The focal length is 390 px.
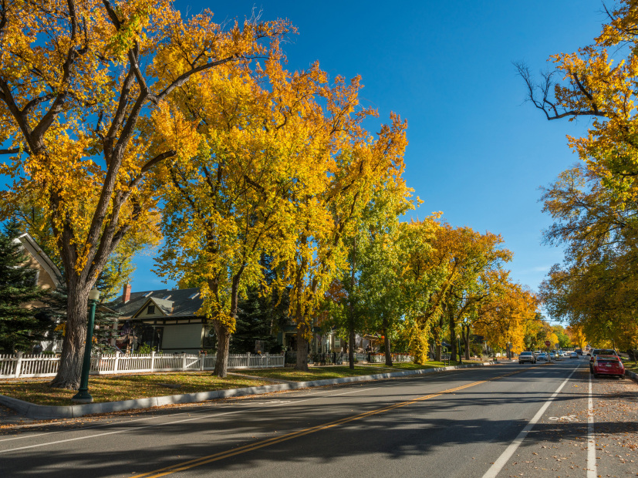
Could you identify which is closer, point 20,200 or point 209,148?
point 20,200

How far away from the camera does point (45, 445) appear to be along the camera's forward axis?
22.6 ft

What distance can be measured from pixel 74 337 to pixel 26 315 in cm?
1106

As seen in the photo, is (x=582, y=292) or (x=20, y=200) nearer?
(x=20, y=200)

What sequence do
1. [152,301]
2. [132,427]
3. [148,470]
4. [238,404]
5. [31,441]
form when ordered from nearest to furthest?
[148,470], [31,441], [132,427], [238,404], [152,301]

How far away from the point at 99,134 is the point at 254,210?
7059mm

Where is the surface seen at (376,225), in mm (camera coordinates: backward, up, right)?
(-27996, 969, 4082)

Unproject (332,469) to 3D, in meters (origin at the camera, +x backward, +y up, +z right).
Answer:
(-5.36, -3.15, 0.18)

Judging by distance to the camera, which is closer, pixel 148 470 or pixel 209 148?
pixel 148 470

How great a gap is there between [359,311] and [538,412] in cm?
1681

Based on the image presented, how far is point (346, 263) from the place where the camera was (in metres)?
24.7

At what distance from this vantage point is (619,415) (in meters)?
10.3

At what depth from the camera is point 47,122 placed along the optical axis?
13.6 metres

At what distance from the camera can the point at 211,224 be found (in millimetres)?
17971

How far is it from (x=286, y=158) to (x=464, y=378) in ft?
53.5

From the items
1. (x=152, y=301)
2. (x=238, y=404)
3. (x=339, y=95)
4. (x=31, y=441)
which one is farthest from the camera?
(x=152, y=301)

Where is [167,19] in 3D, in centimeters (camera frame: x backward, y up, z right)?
(-1484, 825, -568)

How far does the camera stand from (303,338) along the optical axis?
2380 cm

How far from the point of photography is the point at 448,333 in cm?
4724

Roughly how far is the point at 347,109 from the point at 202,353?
60.6ft

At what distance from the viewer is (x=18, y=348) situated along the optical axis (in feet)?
70.4

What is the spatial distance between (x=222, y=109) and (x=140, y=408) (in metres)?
12.9

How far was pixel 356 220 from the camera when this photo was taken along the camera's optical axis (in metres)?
25.1
